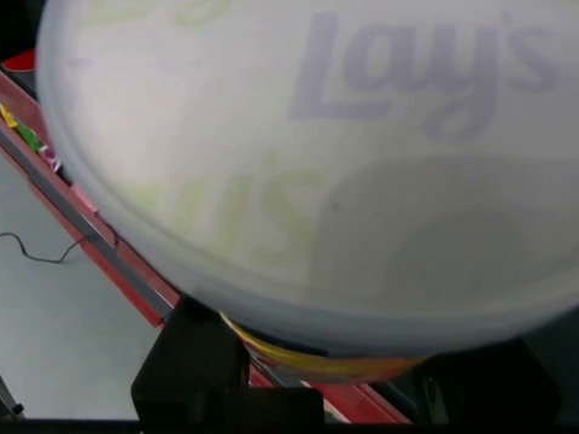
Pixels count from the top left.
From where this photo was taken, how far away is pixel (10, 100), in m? 0.483 metres
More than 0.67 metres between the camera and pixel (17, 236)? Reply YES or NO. YES
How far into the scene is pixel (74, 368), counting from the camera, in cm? 113.8 centimetres
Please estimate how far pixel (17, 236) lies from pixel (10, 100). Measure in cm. 111.2 centimetres
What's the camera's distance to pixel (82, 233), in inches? 52.0 inches
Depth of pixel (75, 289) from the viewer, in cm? 127.3 centimetres
